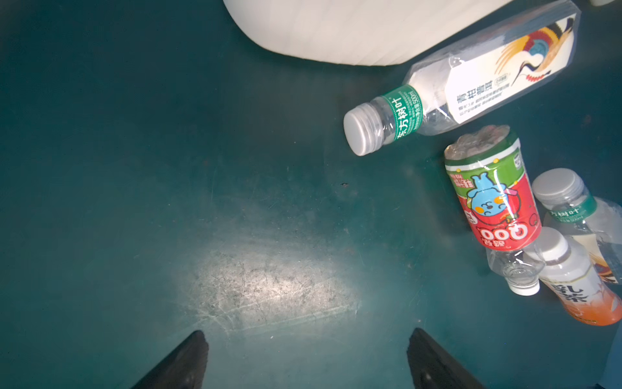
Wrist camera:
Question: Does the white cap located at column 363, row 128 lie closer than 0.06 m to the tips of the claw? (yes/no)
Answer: No.

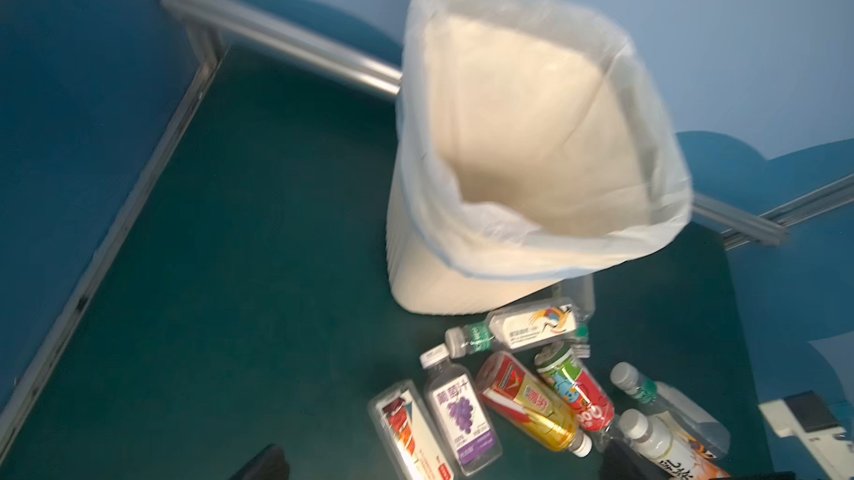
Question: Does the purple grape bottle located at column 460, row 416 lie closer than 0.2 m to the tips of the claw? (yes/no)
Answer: No.

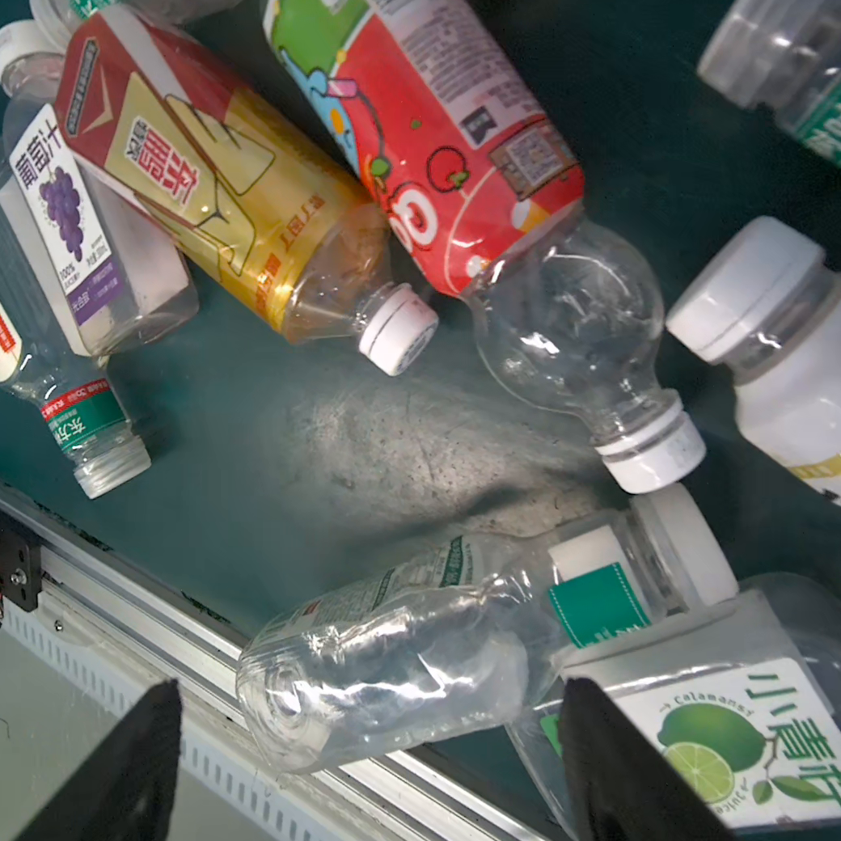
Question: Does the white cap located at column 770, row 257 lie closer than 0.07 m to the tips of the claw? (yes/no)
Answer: No.

